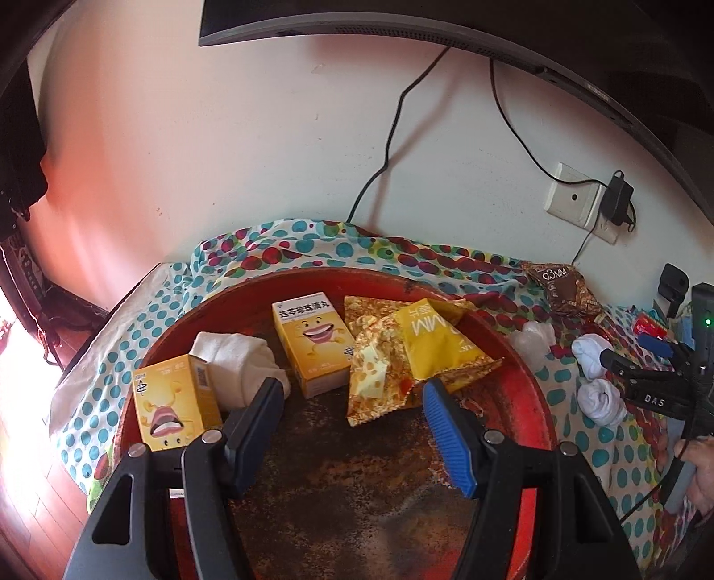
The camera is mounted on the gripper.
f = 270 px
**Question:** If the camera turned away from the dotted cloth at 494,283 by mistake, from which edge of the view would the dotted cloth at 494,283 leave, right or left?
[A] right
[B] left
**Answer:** A

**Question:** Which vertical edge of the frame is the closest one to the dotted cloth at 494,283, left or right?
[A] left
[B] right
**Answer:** B

